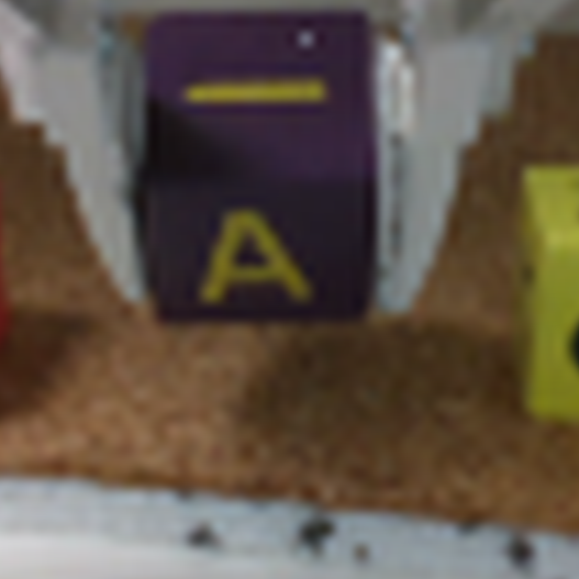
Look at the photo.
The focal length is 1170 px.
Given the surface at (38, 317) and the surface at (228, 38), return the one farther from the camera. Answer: The farther one is the surface at (38, 317).
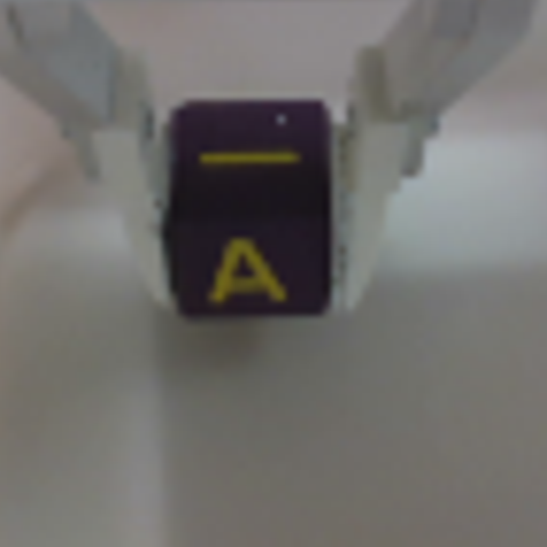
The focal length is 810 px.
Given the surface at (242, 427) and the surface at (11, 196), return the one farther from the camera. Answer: The farther one is the surface at (11, 196).
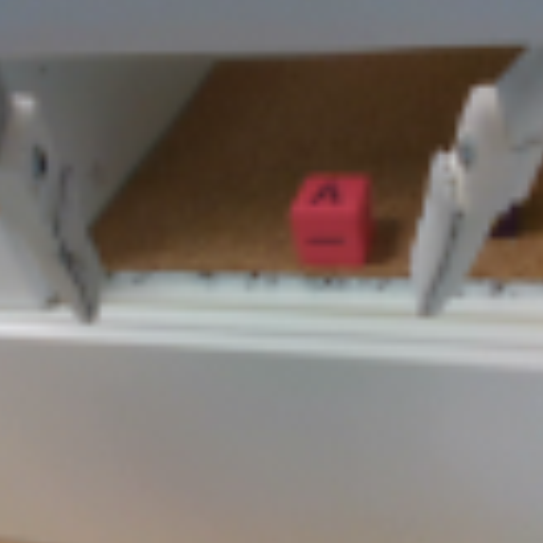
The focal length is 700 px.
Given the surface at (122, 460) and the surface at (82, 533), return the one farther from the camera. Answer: The farther one is the surface at (82, 533).
